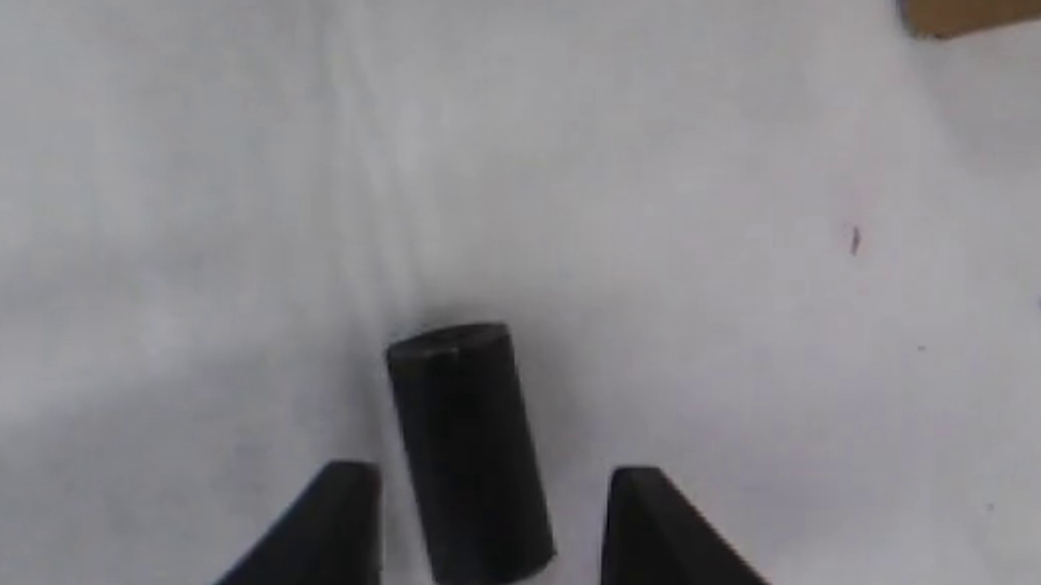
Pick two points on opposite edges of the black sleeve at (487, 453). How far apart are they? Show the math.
Real size ≈ 1.7 cm
Edge pixels: (410, 470), (534, 444)
Apparent size = √((534 - 410)² + (470 - 444)²) = 127 px
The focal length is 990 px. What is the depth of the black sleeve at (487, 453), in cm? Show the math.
Distance = focal length × real size / apparent size = 990 × 1.7 / 127 = 13.3 cm
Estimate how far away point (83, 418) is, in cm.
13.1
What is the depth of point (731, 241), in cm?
15.5
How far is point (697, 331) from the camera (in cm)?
15.4
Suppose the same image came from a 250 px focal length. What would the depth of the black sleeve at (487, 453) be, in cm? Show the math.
Distance = focal length × real size / apparent size = 250 × 1.7 / 127 = 3.3 cm
